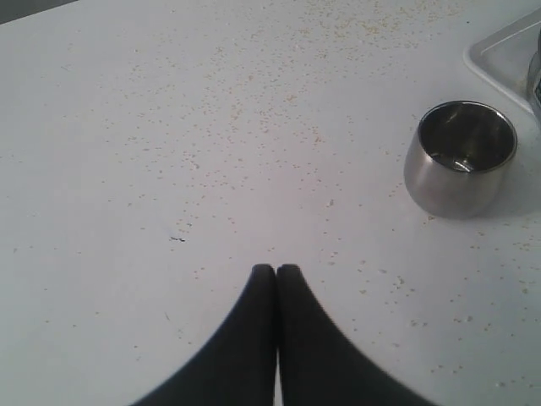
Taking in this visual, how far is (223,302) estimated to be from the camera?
33.6cm

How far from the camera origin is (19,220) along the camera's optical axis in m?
0.408

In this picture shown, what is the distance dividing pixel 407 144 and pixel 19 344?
0.376 meters

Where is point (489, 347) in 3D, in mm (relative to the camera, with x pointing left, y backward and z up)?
(-153, -292, -113)

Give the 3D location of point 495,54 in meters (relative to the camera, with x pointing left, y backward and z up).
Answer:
(-0.233, -0.433, 0.134)

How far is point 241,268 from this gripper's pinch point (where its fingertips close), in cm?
23.5

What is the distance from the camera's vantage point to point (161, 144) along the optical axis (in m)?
0.437

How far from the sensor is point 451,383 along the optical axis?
0.928 ft

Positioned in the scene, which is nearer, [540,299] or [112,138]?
[540,299]

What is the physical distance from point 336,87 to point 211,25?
19.7cm

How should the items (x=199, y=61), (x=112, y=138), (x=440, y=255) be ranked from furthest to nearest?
(x=199, y=61)
(x=112, y=138)
(x=440, y=255)

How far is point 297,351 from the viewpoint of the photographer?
0.244 feet

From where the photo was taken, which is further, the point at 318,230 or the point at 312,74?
the point at 312,74

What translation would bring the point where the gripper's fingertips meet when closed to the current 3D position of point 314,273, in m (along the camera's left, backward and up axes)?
(-0.035, -0.218, -0.041)

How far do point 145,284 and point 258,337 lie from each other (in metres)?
0.298

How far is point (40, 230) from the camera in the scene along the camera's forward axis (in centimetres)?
39.9

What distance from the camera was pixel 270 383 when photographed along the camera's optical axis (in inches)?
2.71

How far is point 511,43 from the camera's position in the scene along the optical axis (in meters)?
0.438

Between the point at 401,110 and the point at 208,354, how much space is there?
38.5cm

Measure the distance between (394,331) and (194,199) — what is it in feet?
0.677

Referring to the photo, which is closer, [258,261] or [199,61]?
[258,261]

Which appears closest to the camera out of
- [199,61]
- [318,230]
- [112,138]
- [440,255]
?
[440,255]

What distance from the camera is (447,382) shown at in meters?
0.284

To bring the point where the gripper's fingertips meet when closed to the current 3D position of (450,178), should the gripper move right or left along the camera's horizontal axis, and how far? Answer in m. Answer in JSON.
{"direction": "right", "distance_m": 0.124}

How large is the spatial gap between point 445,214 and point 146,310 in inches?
9.92

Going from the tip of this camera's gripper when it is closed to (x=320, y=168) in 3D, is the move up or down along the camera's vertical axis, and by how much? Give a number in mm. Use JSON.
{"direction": "up", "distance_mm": 46}

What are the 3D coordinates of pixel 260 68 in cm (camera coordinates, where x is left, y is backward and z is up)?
(1.0, -47.8, 13.2)
